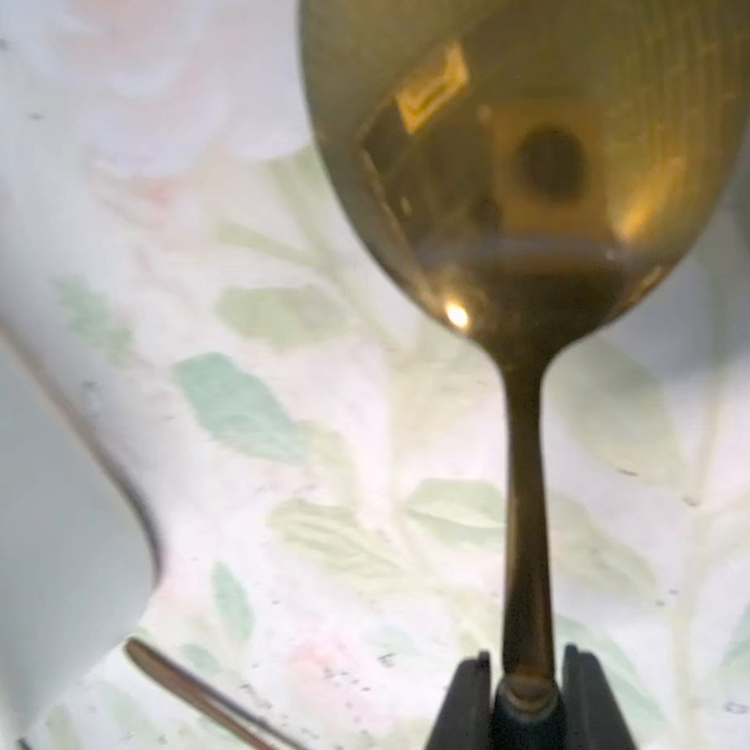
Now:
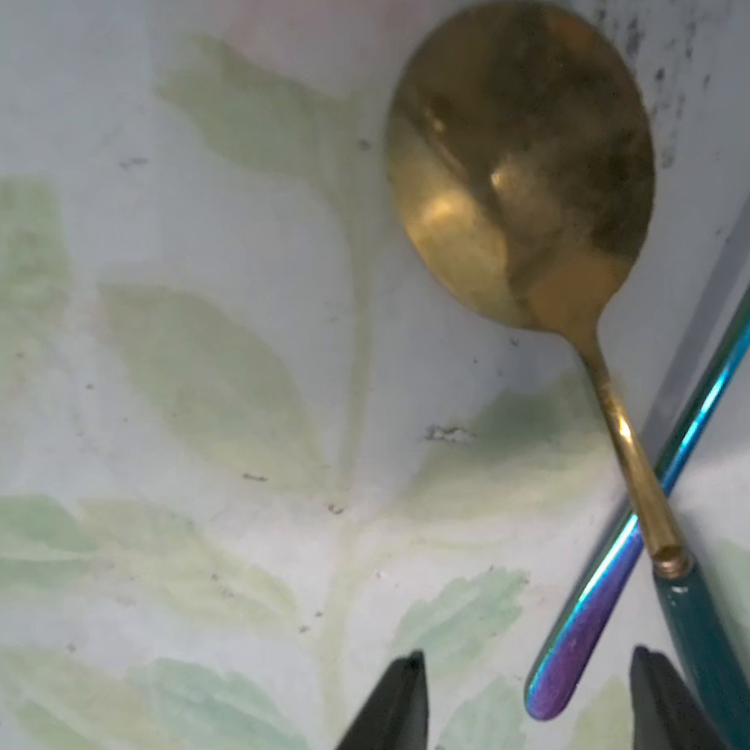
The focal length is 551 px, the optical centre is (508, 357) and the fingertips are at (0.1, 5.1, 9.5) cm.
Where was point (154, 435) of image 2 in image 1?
[559, 439]
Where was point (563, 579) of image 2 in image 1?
out of view
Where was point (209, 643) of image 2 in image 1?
[587, 604]
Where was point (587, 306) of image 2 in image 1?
out of view
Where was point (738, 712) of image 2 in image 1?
out of view
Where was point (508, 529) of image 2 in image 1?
out of view
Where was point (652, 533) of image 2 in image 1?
out of view
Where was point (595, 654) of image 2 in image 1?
out of view
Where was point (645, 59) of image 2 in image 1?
out of view
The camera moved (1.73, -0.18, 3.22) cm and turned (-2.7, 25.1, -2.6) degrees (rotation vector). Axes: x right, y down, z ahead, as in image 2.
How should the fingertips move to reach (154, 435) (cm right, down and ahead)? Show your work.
In image 1: (559, 439)
Lens distortion: small
Without the rotation = (559, 439) rotated by (2.7, -25.1, 2.6) degrees = (306, 413)
Disparity in x = 306 − 154 = 152 px
Pixels from centre = 306 − 508 = -202 px
Depth = (focal length × move right − pixels from centre × move ahead) ÷ disparity = (551 × 1.73 − (-202) × 3.22) ÷ 152 = (953.23 − (-650.44)) ÷ 152 = 1603.67 ÷ 152 = 10.6 cm
Right of the camera = (x − centre x) × depth ÷ focal length = (154 − 508) × 10.6 ÷ 551 = -6.8 cm
Down from the camera = (y − centre y) × depth ÷ focal length = (435 − 357) × 10.6 ÷ 551 = 1.5 cm
From the fingertips = (right, down, depth) − fingertips = (-6.8, 1.5, 10.6) − (0.1, 5.1, 9.5) = (-6.9, -3.6, 1.1) cm
If I closed now, would that point be between the fingertips? no
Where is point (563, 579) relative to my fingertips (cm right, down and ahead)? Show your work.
In image 1: out of view, so can't triangulate
Depth ≈ 12.6 cm
Right of the camera ≈ 1.3 cm
Down from the camera ≈ 4.7 cm
From the fingertips = (right, down, depth) − fingertips = (1.3, 4.7, 12.6) − (0.1, 5.1, 9.5) = (1.2, -0.4, 3.1) cm
If I closed now, would that point be between the fingertips? no
